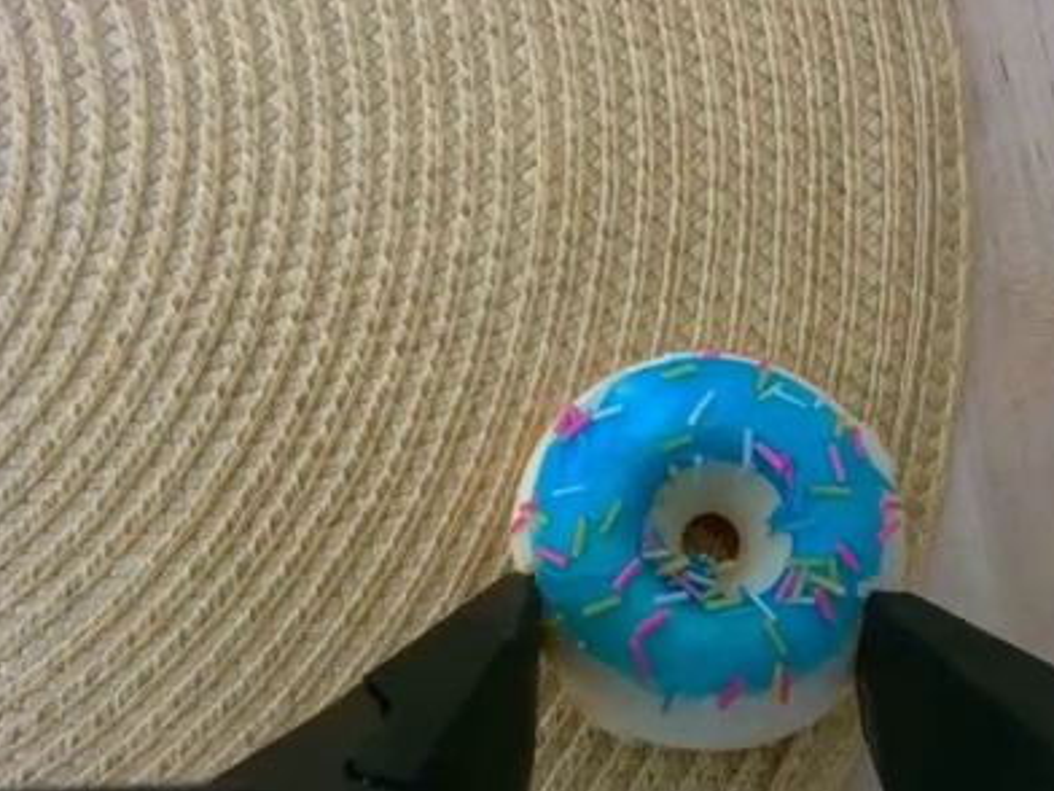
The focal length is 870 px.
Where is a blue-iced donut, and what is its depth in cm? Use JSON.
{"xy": [708, 515], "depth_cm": 11.1}
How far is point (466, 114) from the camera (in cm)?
12.6
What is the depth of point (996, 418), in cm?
12.6
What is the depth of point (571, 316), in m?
0.12
